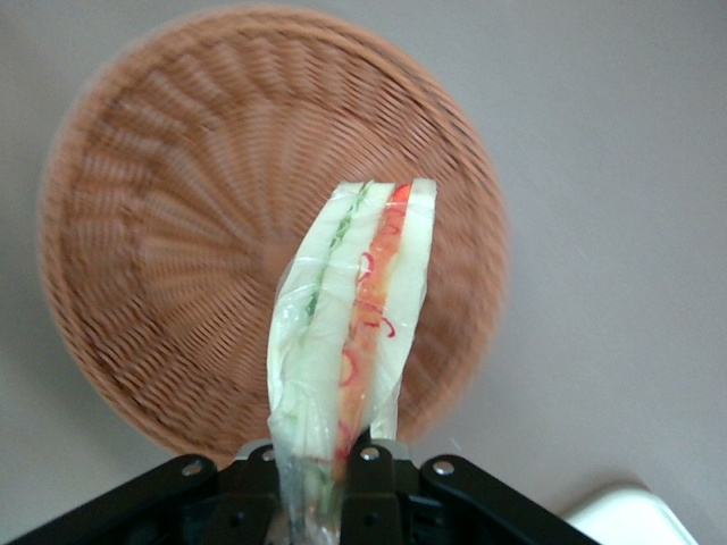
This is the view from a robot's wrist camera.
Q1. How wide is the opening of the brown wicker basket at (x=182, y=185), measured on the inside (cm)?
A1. 26.9

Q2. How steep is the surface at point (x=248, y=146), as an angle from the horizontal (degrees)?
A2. 1

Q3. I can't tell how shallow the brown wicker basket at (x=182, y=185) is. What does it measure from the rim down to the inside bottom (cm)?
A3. 4.6

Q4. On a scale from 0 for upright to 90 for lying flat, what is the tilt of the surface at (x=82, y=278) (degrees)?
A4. 28

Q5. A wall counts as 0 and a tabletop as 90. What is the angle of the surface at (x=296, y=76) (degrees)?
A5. 39

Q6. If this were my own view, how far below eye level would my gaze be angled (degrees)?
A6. 80

